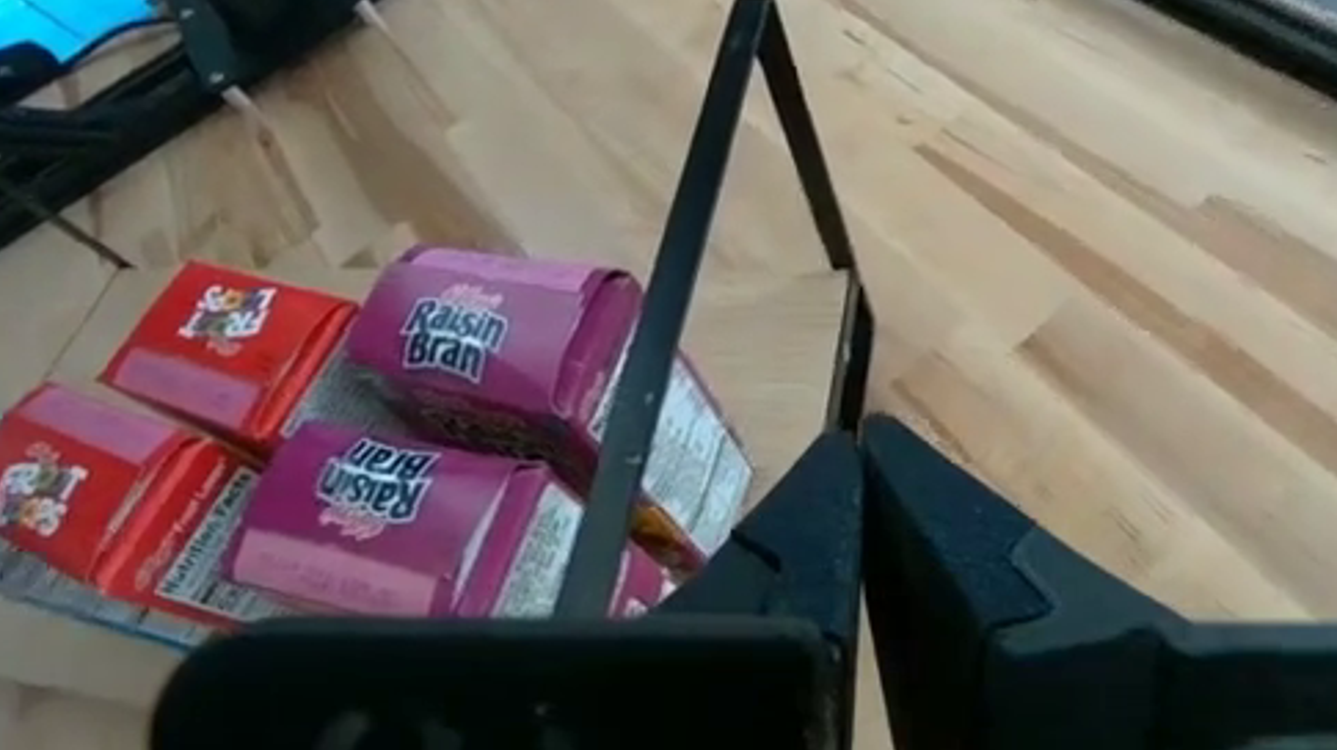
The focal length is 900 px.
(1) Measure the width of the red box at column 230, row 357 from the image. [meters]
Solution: 0.045 meters
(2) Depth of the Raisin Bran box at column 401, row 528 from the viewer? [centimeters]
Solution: 19.3 centimeters
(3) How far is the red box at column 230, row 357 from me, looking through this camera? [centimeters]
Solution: 24.1 centimeters
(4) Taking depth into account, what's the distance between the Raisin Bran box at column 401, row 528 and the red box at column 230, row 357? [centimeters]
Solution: 8.9 centimeters
